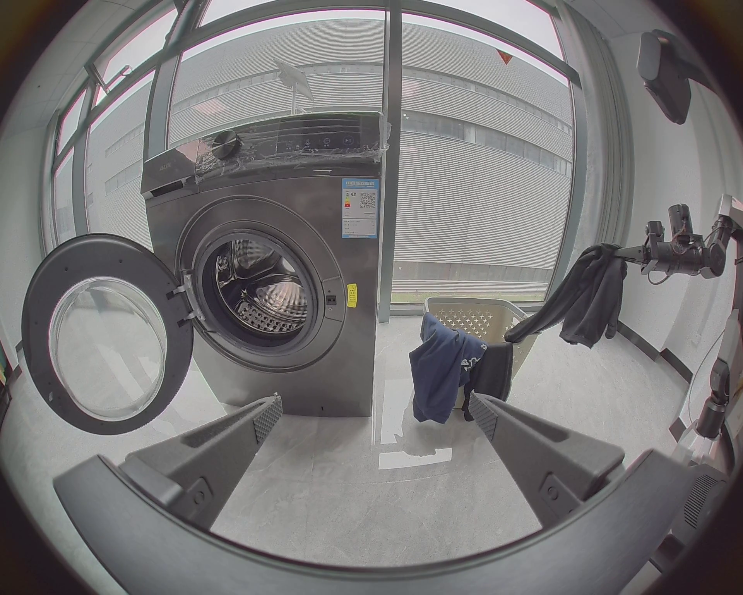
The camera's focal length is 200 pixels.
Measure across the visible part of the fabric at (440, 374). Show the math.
Real span: about 16.3 cm
Opposite edges: (409, 359), (460, 385)
Span in pixels = sqrt((460 - 409)^2 + (385 - 359)^2) = 57 px
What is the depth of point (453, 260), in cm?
123.6
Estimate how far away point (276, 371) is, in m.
0.525
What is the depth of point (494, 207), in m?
1.094
